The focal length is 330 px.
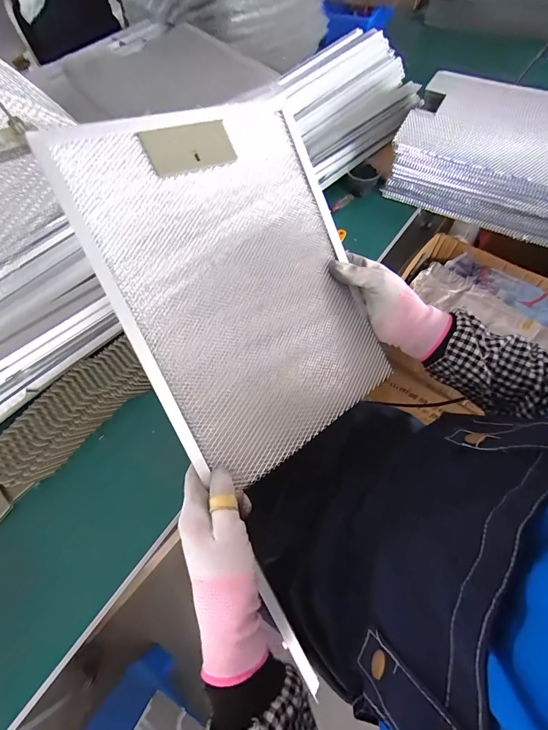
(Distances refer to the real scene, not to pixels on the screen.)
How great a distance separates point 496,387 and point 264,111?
0.412m

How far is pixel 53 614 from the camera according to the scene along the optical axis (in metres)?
0.467

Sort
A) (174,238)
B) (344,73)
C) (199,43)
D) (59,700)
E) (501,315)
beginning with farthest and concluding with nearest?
(59,700)
(501,315)
(344,73)
(199,43)
(174,238)

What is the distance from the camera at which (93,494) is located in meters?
0.564

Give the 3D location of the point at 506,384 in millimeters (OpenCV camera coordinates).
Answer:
(275, 23, 390)

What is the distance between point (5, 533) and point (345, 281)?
1.937ft

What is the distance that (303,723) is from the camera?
26.6 centimetres

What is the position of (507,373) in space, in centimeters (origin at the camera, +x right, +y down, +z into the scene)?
(27.6, 1.0, 39.0)

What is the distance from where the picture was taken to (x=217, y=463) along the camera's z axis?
0.315 meters

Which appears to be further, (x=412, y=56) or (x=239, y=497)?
(x=412, y=56)

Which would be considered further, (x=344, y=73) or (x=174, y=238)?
(x=344, y=73)

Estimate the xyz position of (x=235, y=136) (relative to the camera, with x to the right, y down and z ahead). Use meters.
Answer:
(-0.039, -0.233, 0.338)

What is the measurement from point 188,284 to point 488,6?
114.1cm

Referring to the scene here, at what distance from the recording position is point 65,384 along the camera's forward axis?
480mm

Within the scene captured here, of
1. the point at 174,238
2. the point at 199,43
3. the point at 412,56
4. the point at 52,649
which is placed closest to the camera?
the point at 174,238

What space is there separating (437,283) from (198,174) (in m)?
0.640

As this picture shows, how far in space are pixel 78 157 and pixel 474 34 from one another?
47.44 inches

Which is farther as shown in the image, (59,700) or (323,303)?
(59,700)

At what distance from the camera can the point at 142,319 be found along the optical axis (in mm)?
290

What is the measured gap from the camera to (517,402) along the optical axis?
39.5 cm

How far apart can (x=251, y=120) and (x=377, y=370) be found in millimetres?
312

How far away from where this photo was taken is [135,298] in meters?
0.288

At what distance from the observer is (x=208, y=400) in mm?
316
